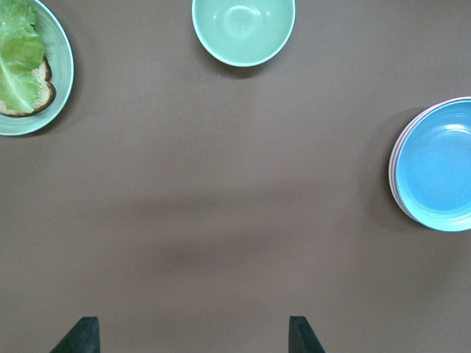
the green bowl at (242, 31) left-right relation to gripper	right
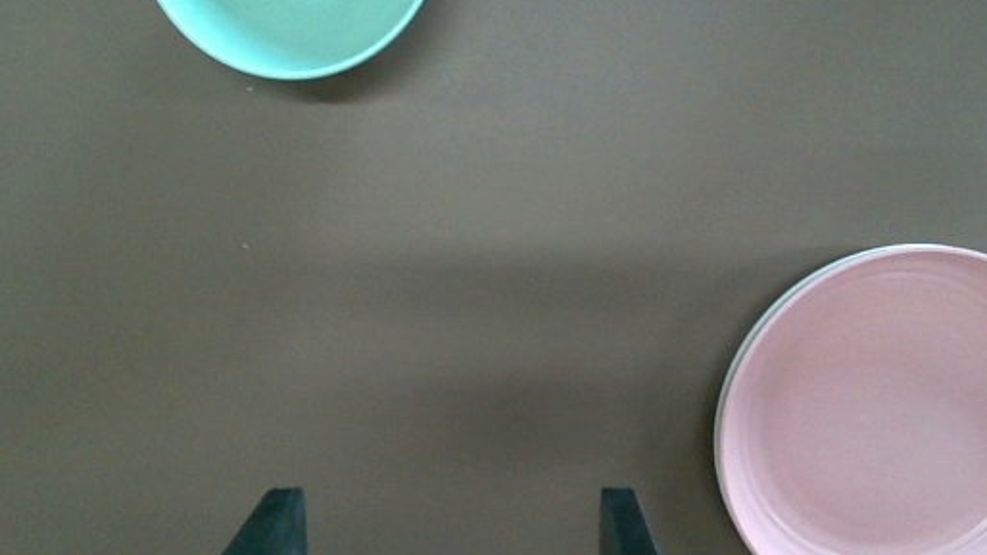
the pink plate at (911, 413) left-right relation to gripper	right
